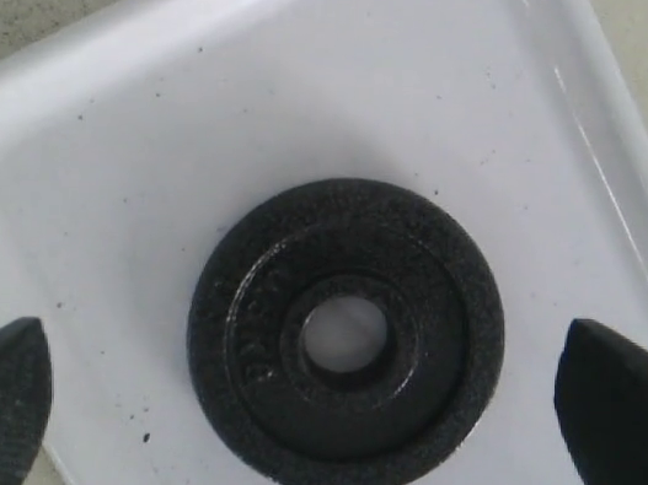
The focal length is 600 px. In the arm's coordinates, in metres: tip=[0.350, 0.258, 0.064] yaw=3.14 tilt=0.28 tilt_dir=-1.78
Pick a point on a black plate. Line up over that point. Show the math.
Black plate: at (347, 334)
Going straight down, the gripper lands at: (297, 293)
Error right in the image ≈ 0.016 m
Error up in the image ≈ -0.015 m
Image right, in the arm's axes = (cos(yaw), sin(yaw)) = (cos(3.14), sin(3.14)) = (-1.000, 0.002)
Image up, in the arm's axes = (-sin(yaw), cos(yaw)) = (-0.002, -1.000)
Move = error right × image right + error up × image up = 0.016 × (-1.000, 0.002) + (-0.015) × (-0.002, -1.000) = (-0.016, 0.015) m
New position = tip + move = (0.350, 0.258) + (-0.016, 0.015) = (0.334, 0.273) m
Distance to move = √((-0.016)² + 0.015²) = 0.022 m
Lined up to begin with (within 0.02 m)? 0.022 ≥ 0.02, so no
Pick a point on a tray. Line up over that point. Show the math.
Tray: at (289, 77)
Going straight down, the gripper lands at: (297, 293)
Error right in the image ≈ -0.003 m
Error up in the image ≈ 0.062 m
Image right, in the arm's axes = (cos(yaw), sin(yaw)) = (cos(3.14), sin(3.14)) = (-1.000, 0.002)
Image up, in the arm's axes = (-sin(yaw), cos(yaw)) = (-0.002, -1.000)
Move = error right × image right + error up × image up = -0.003 × (-1.000, 0.002) + 0.062 × (-0.002, -1.000) = (0.003, -0.062) m
New position = tip + move = (0.350, 0.258) + (0.003, -0.062) = (0.353, 0.196) m
Distance to move = √(0.003² + (-0.062)²) = 0.062 m
Lined up to begin with (within 0.02 m)? 0.062 ≥ 0.02, so no
